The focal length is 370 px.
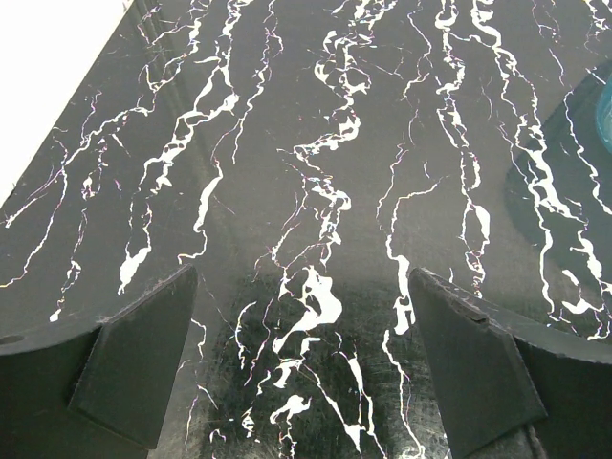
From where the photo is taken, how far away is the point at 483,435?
0.09m

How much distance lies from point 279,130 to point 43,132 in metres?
0.20

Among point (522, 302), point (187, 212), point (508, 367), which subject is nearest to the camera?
point (508, 367)

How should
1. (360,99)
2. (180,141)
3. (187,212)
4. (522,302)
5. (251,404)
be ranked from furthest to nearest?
1. (360,99)
2. (180,141)
3. (187,212)
4. (522,302)
5. (251,404)

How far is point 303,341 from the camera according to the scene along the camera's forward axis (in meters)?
0.22

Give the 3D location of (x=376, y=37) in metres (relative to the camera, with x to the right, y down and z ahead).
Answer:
(0.069, -0.195, 0.369)

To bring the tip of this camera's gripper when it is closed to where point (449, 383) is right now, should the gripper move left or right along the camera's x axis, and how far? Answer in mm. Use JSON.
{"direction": "right", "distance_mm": 45}

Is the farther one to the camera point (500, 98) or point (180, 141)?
point (500, 98)

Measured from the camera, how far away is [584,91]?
0.33 meters

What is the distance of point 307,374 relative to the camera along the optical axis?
21.1cm

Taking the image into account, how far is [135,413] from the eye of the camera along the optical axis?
3.89 inches

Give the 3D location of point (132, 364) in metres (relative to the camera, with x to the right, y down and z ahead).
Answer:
(-0.046, 0.034, 0.096)

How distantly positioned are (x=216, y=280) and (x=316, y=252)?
0.07 metres

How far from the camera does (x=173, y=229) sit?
0.853ft

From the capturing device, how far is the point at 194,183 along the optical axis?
0.919ft

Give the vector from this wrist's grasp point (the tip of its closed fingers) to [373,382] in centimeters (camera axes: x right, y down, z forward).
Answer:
(3.9, 6.4, 5.9)

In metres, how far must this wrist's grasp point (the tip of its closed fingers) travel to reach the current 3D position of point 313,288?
0.09

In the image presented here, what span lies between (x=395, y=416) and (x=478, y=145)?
0.704 ft

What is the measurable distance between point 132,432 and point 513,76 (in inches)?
15.37

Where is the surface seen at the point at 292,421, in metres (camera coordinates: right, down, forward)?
(-0.008, 0.101, 0.199)

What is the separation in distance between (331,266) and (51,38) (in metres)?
0.34

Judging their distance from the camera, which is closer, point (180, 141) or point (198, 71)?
point (180, 141)

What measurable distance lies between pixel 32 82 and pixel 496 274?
41.3 cm

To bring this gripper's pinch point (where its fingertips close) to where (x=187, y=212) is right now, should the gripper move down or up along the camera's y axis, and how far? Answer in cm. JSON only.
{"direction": "up", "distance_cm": 3.4}

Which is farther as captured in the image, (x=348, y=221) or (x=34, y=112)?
(x=34, y=112)

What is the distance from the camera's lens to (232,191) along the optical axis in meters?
0.28

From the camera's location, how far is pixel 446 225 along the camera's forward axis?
0.26m
